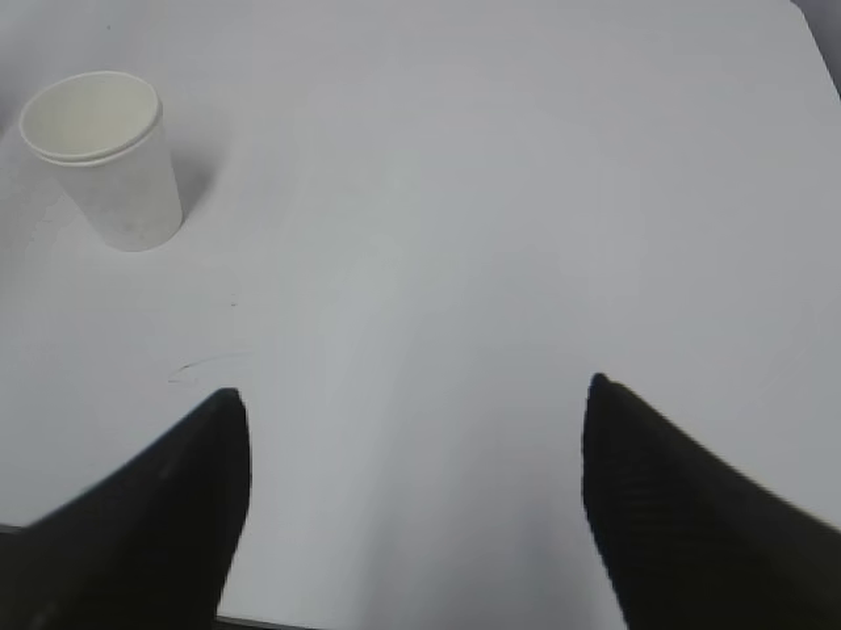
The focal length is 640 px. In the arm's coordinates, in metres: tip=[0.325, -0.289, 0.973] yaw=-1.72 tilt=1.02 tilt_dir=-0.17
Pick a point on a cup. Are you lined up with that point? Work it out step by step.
Cup: pixel (92, 125)
Where the gripper would land if lowered vertically: (396, 603)
Error right in the picture ≈ -0.182 m
Error up in the picture ≈ 0.256 m
Picture right, in the arm's axes = (cos(yaw), sin(yaw)) = (cos(-1.72), sin(-1.72)) = (-0.149, -0.989)
Picture up, in the arm's axes = (-sin(yaw), cos(yaw)) = (0.989, -0.149)
Move = error right · picture right + error up · picture up = -0.182 · (-0.149, -0.989) + 0.256 · (0.989, -0.149) = (0.280, 0.142) m
Target = tip + move = (0.325, -0.289) + (0.280, 0.142) = (0.605, -0.147) m
Length of the move = √(0.280² + 0.142²) = 0.314 m
Lined up (within 0.02 m)? 0.314 ≥ 0.02, so no
